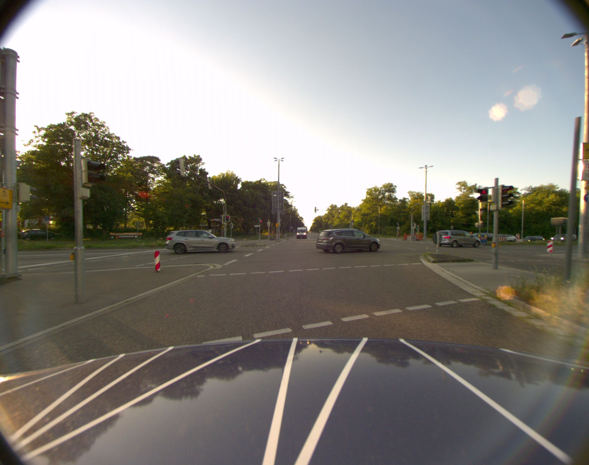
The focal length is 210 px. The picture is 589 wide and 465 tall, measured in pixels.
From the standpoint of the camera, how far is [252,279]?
284 inches

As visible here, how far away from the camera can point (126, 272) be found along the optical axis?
869 centimetres

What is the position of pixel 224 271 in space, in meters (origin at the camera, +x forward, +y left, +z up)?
(8.67, 3.00, -1.53)

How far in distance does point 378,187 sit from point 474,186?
3252 cm

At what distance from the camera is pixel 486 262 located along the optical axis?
10719mm

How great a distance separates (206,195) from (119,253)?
1166 inches

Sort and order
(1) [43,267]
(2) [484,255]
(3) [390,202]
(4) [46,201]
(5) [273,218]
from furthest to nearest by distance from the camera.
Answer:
(3) [390,202] > (5) [273,218] > (4) [46,201] > (2) [484,255] > (1) [43,267]

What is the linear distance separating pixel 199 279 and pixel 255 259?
4.72 meters

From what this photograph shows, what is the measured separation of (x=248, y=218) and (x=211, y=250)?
37.3 metres

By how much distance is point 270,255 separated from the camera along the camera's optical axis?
13859mm

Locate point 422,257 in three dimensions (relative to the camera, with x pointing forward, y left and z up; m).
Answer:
(12.28, -7.52, -1.34)

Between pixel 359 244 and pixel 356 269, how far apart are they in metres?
5.63

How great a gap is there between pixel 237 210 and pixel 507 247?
142 ft

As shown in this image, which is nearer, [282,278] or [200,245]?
[282,278]

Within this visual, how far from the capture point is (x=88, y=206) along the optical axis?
2816cm

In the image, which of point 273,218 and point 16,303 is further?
point 273,218

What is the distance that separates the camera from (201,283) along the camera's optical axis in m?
6.67

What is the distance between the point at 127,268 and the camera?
944cm

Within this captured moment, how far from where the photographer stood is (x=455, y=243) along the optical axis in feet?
66.8

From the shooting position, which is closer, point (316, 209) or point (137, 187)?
point (316, 209)

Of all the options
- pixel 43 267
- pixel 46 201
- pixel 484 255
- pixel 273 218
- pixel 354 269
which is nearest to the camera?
pixel 354 269

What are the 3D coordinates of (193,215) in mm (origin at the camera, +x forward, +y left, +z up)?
(38671, 19180, 3543)

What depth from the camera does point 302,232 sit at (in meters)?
44.3
